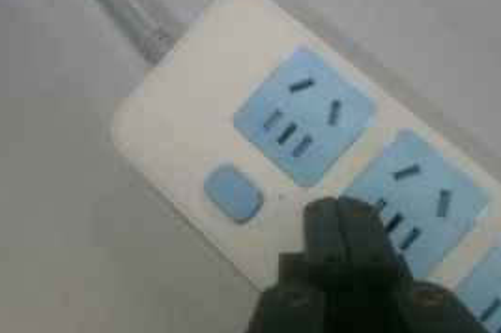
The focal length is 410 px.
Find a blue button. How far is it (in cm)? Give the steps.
Pixel: (234, 195)
Edges: (212, 173), (253, 214)
Span in pixels = √((253 − 212)² + (214 − 173)²) = 58 px
Real span ≈ 1.8 cm
Distance from the camera = focal length × real span ÷ span in pixels = 410 × 1.8 ÷ 58 = 12.7 cm
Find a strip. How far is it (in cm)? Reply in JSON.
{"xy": [186, 81], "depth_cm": 13.3}
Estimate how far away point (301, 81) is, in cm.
12.7
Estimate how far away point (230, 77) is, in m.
0.131
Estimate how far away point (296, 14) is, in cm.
16.1
